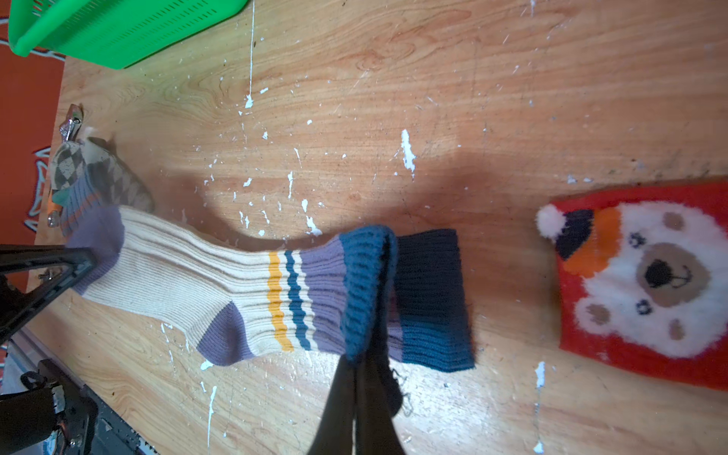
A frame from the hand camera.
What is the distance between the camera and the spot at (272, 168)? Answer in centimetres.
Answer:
23.2 centimetres
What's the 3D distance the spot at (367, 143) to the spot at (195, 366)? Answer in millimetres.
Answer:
260 millimetres
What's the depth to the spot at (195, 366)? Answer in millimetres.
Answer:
253 millimetres
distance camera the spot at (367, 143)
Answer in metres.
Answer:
0.191 metres
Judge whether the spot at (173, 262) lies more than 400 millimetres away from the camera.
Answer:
No
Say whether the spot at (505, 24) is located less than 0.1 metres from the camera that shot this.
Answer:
No
